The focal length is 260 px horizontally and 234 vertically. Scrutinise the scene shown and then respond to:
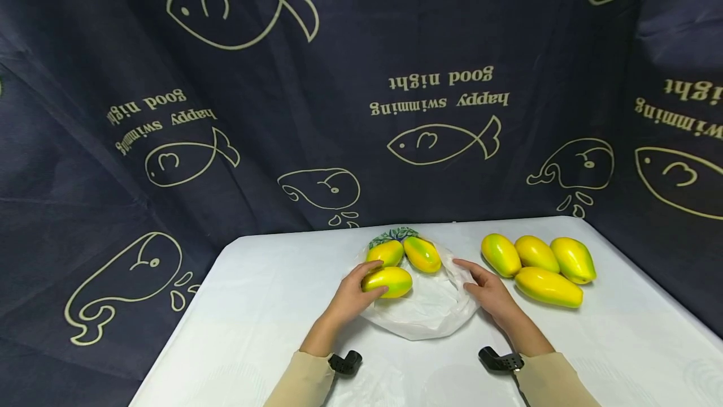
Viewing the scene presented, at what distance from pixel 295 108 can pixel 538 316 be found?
64.1cm

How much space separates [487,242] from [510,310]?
0.639 feet

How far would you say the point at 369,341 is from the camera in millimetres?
494

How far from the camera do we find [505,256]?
576mm

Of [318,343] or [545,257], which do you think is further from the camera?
[545,257]

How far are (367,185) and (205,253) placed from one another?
18.35 inches

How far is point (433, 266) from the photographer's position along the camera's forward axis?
0.580 metres

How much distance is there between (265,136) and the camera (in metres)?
0.566

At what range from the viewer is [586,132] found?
1.822 feet

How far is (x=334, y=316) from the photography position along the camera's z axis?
0.448m

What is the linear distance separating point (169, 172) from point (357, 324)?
1.836ft

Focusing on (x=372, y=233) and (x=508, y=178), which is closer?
(x=508, y=178)

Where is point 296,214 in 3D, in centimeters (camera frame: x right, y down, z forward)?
(-18.1, 3.2, 73.4)

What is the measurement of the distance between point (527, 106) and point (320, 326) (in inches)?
22.59

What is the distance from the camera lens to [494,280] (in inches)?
19.62

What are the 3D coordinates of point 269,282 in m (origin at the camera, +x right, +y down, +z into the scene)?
(-0.218, 0.208, 0.625)

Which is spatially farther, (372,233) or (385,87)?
(372,233)

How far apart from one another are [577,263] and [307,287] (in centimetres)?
57.5

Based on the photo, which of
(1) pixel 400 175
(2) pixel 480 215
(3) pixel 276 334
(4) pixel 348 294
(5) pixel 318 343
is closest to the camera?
(5) pixel 318 343

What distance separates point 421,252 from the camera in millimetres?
602

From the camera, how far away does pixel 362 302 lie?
466mm

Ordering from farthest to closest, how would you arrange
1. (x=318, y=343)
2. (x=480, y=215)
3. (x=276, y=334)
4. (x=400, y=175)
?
(x=480, y=215) → (x=400, y=175) → (x=276, y=334) → (x=318, y=343)

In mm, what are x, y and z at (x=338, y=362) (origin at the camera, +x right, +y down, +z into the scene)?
(-37, 288, 431)
